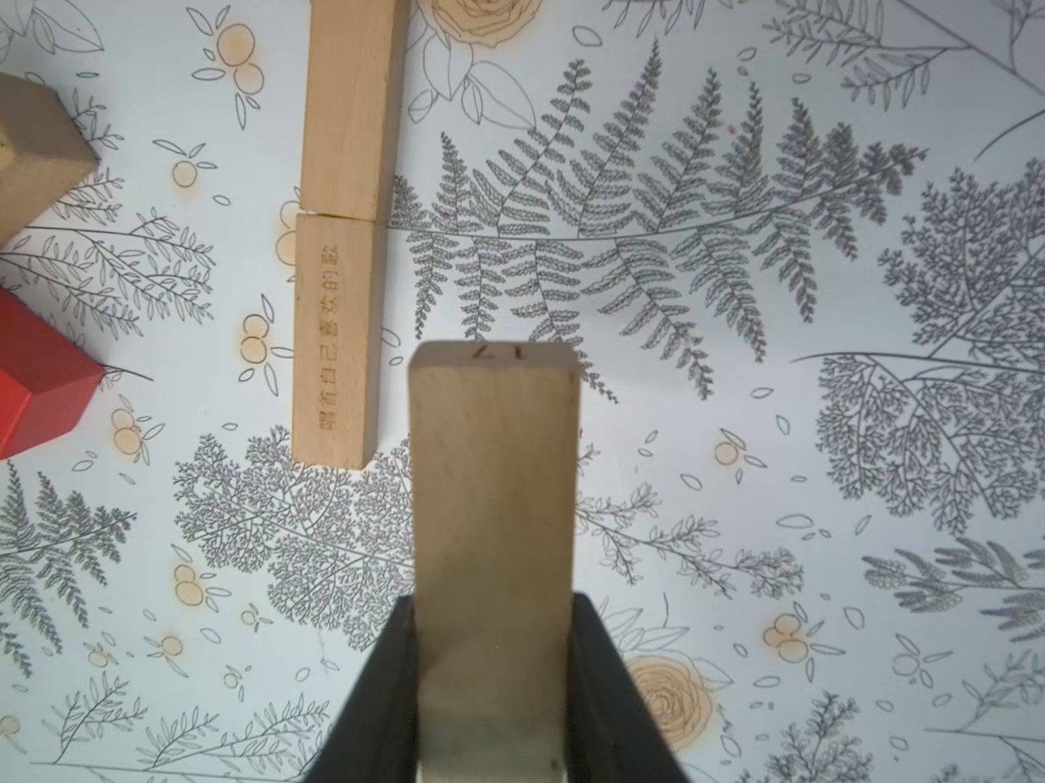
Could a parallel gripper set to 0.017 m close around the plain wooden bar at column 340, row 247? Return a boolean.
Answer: False
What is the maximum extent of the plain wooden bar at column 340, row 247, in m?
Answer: 0.076
